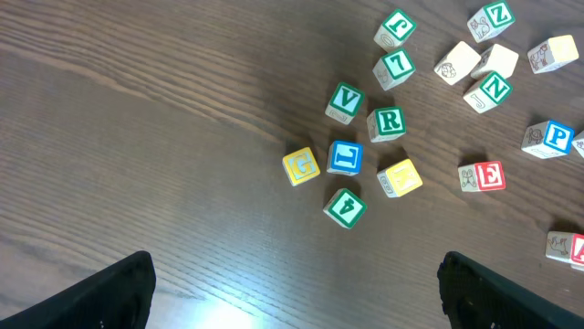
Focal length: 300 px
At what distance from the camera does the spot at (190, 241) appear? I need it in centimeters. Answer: 31.6
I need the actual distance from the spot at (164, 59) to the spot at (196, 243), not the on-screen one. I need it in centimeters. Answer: 21.3
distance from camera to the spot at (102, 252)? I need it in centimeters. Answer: 31.1
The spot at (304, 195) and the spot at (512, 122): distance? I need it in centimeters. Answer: 26.5
